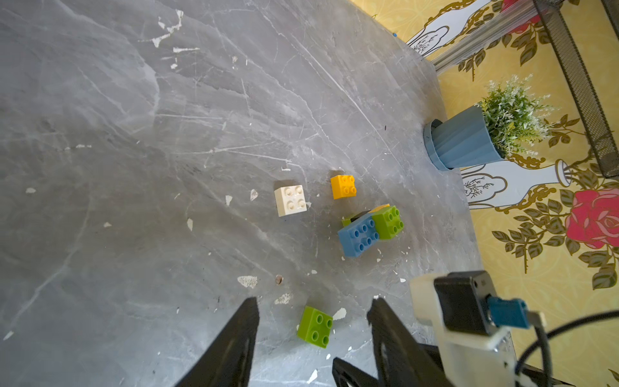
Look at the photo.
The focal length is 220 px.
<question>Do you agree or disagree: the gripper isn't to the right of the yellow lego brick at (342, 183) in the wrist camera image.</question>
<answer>agree</answer>
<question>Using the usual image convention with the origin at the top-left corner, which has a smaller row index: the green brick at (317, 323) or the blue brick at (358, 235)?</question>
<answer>the blue brick</answer>
